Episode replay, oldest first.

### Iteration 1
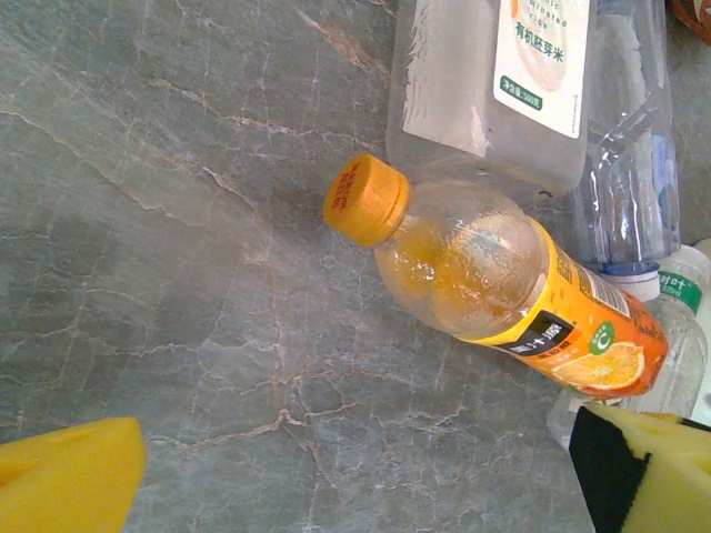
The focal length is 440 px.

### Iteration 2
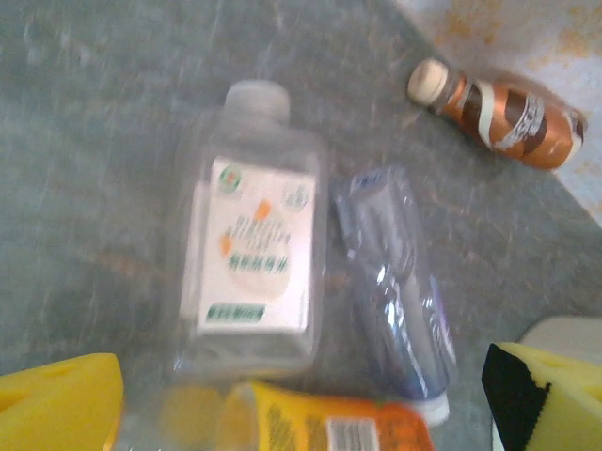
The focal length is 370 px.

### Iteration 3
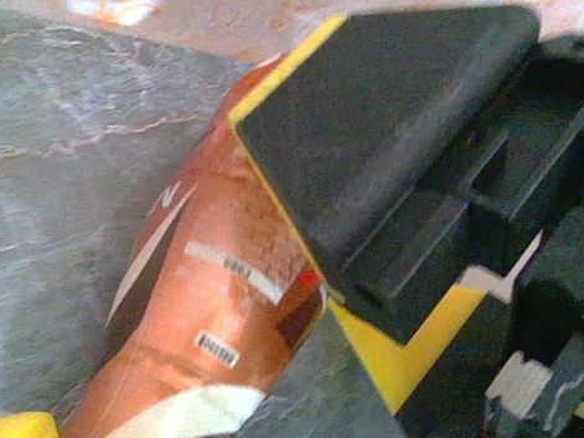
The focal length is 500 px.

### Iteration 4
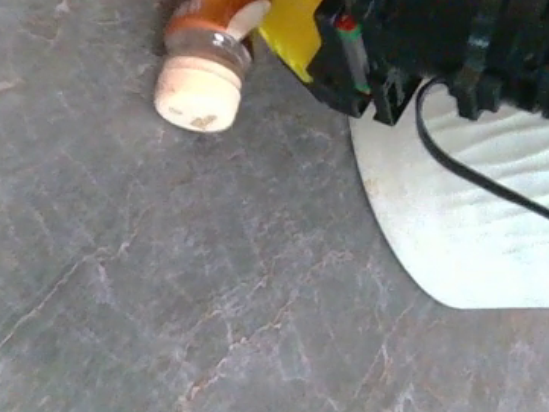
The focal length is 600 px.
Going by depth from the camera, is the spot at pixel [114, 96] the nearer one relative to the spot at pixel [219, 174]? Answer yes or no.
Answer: yes
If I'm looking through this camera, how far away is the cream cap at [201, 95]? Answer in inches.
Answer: 8.9 in.
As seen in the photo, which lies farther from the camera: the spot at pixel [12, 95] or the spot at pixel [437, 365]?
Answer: The spot at pixel [437, 365] is further.
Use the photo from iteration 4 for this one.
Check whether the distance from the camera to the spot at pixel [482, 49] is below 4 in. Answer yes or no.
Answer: no
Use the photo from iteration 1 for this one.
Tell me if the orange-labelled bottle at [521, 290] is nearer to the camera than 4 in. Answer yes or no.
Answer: no
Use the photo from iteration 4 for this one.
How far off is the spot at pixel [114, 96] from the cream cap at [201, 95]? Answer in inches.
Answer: 1.3 in or so.
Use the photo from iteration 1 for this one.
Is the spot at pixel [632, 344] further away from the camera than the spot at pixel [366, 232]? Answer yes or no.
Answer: yes
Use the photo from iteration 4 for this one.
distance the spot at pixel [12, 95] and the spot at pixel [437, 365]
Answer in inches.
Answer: Roughly 11.2 in.
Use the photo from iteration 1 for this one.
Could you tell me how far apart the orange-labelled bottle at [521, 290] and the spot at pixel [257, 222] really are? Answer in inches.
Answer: Roughly 4.2 in in a straight line.
